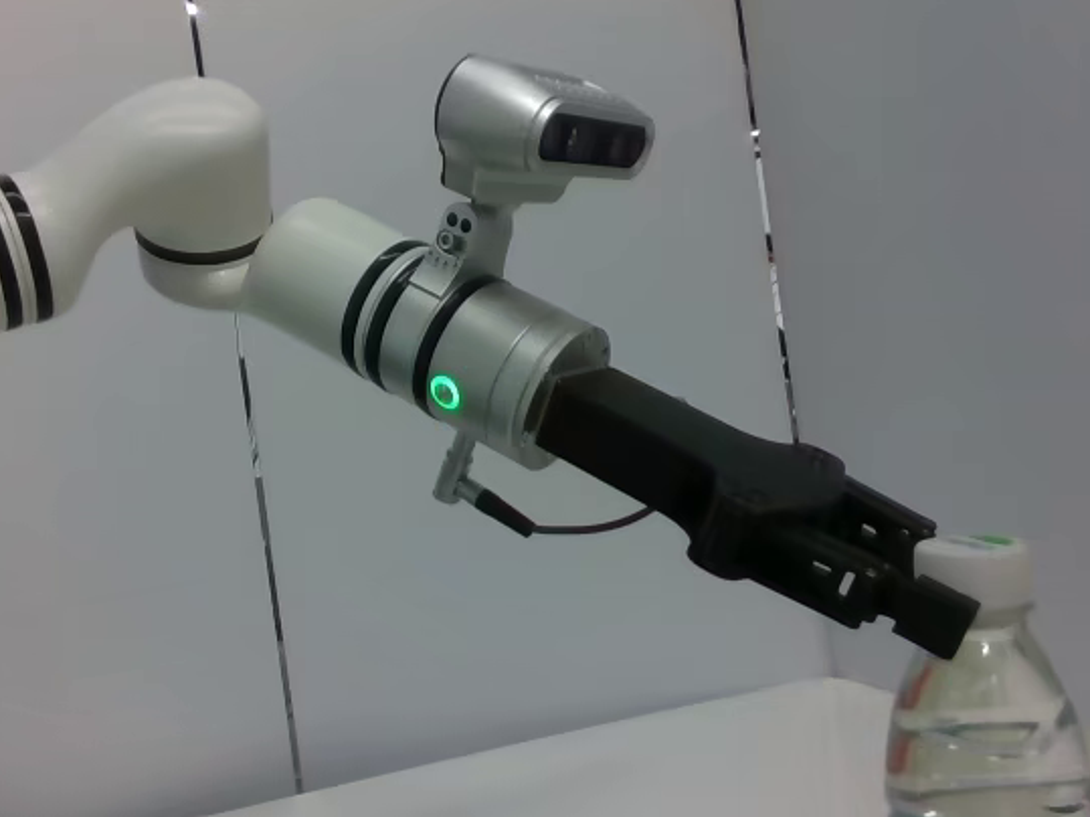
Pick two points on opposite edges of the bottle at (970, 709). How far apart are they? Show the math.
True span: about 5.2 cm
Edges: (892, 709), (1074, 709)
Apparent span = 1074 - 892 = 182 px
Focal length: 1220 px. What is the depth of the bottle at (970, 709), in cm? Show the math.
Depth = focal length * true span / apparent span = 1220 * 5.2 / 182 = 34.9 cm
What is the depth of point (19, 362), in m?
0.79
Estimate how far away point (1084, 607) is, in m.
0.68
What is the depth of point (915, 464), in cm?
80.7
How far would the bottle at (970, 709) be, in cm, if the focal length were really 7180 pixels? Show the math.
Depth = focal length * true span / apparent span = 7180 * 5.2 / 182 = 205.1 cm
